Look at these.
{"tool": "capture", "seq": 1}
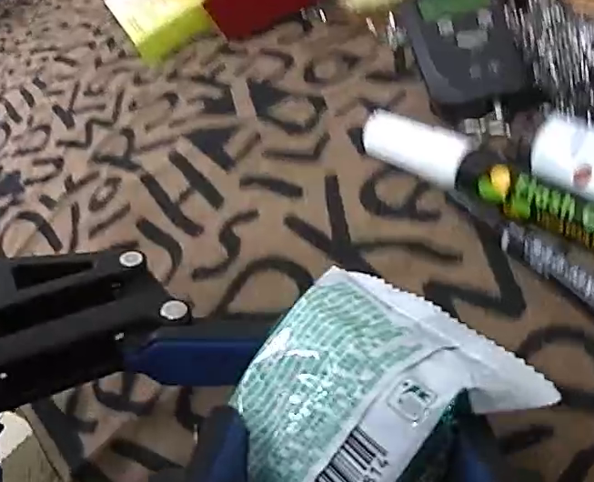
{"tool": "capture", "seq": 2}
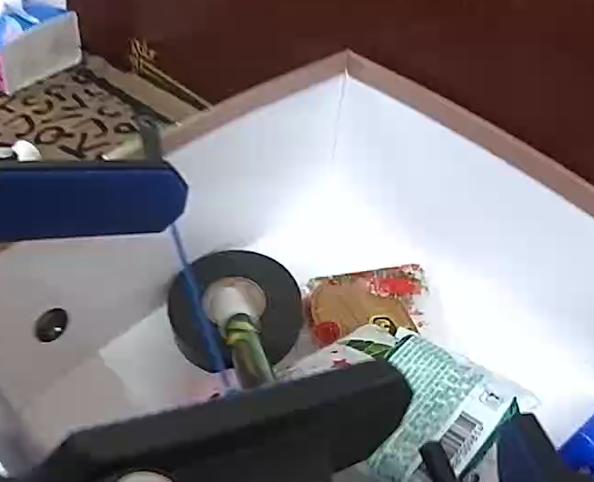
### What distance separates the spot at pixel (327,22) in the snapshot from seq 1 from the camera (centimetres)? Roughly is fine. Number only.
28

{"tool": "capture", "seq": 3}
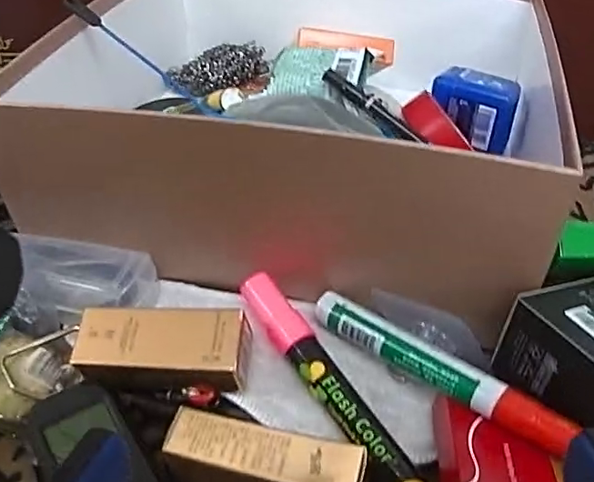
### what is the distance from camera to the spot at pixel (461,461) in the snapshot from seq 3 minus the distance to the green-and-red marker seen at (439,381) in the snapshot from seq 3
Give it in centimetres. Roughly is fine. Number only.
-3

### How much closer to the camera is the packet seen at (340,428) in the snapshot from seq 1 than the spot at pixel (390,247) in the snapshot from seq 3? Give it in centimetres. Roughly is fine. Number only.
13

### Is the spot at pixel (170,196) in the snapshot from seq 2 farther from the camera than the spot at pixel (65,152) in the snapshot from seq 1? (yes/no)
no

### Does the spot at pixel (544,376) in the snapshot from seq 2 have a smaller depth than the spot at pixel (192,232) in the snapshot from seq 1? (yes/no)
no

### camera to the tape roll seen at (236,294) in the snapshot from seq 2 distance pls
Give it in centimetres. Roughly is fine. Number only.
30

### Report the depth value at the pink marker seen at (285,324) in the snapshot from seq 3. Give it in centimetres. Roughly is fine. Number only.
24

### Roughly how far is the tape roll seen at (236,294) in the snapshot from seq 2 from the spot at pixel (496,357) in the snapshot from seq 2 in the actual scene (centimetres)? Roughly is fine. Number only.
15

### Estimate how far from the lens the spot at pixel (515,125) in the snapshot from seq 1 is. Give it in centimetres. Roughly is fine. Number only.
19

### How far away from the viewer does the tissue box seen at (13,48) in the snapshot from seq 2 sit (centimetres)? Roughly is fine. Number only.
44

